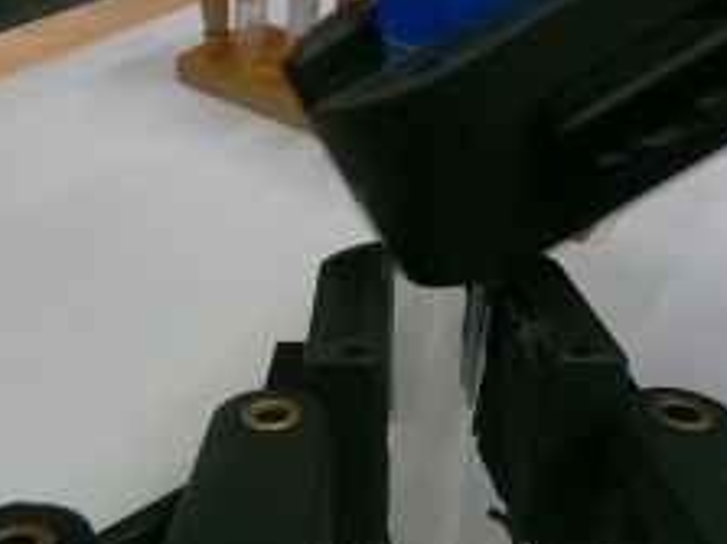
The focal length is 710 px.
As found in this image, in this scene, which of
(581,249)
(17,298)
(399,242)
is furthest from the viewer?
(581,249)

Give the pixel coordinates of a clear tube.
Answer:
(428, 428)

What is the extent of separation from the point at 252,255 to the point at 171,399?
7.6 cm

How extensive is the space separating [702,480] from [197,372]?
0.201m

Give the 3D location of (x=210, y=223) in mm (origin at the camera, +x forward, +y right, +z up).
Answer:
(303, -65, 21)

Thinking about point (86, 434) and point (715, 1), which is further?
point (86, 434)

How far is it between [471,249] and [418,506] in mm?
38

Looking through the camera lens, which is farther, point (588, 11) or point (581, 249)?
point (581, 249)

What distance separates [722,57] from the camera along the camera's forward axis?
6.9 cm

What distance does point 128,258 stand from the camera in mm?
284

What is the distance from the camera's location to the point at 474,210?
7.6 centimetres

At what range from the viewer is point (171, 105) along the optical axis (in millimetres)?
378

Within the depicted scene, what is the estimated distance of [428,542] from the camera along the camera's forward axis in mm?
98

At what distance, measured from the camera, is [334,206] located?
0.316 meters

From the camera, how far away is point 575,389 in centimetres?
7.4

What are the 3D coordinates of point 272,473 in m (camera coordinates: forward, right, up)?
(0.063, -0.008, -0.018)

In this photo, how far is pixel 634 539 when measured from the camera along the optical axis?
69 mm

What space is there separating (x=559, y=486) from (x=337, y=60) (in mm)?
58
